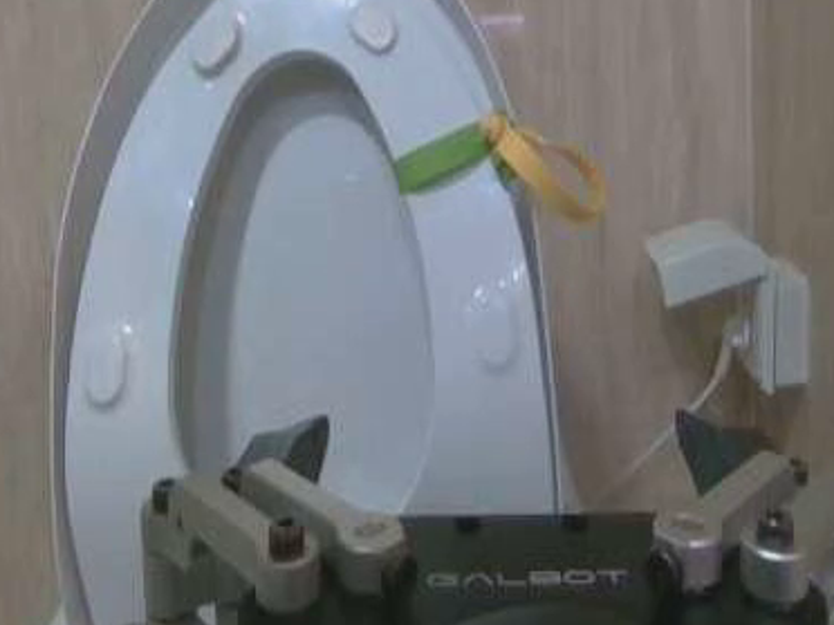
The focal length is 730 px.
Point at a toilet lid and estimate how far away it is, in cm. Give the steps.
Position in the image: (254, 283)
Opposite edges: (55, 306), (533, 247)
Span in pixels = sqrt((533 - 55)^2 + (306 - 247)^2) = 482 px
Actual span ≈ 37.0 cm
Distance from the camera = focal length * actual span / span in pixels = 730 * 37.0 / 482 = 56.0 cm
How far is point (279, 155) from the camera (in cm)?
62.3
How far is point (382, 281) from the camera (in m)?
0.619
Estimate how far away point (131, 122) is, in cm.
59.7
